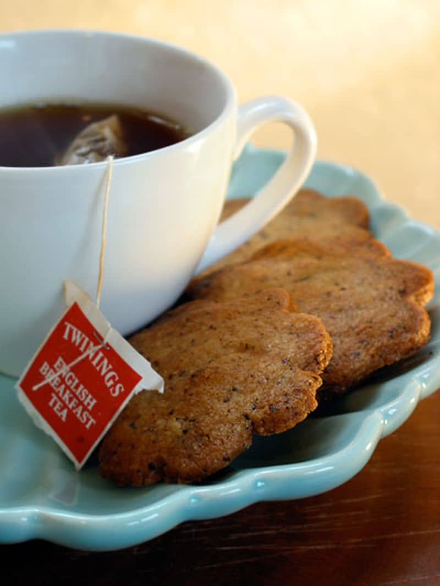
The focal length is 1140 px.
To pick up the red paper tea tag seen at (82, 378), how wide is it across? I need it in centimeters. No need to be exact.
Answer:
about 3cm
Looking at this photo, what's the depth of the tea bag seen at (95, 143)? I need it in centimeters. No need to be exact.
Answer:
about 31cm
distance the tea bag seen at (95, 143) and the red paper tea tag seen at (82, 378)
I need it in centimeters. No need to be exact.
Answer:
about 7cm
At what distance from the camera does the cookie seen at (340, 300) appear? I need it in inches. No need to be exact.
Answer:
about 12in
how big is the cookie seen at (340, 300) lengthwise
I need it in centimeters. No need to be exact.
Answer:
about 6cm
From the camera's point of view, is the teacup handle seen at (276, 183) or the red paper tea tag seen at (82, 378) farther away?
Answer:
the teacup handle
